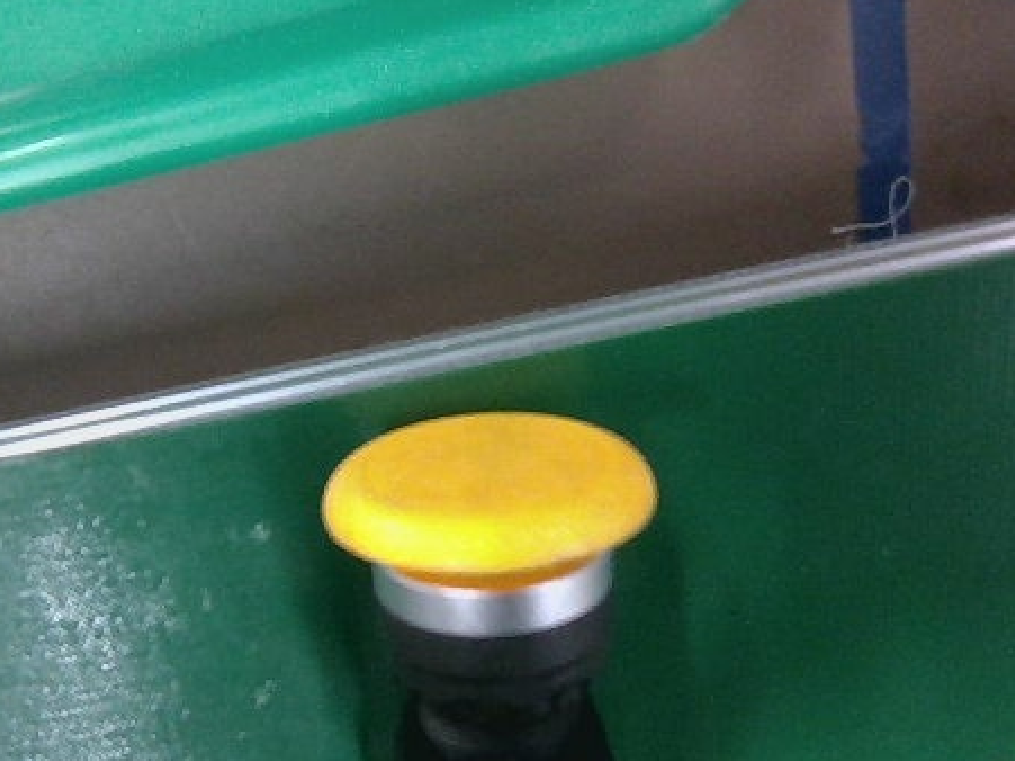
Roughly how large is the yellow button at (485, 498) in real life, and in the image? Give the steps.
Real size ≈ 4.1 cm
Opposite edges: (325, 498), (656, 498)
Apparent size = 656 - 325 = 331 px
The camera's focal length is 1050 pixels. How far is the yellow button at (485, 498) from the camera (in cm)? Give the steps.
Depth = focal length · real size / apparent size = 1050 · 4.1 / 331 = 13.0 cm
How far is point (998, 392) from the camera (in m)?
0.14
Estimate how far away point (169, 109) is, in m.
0.18
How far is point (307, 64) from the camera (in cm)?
17.7
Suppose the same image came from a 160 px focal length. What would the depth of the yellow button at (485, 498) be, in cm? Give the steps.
Depth = focal length · real size / apparent size = 160 · 4.1 / 331 = 2.0 cm
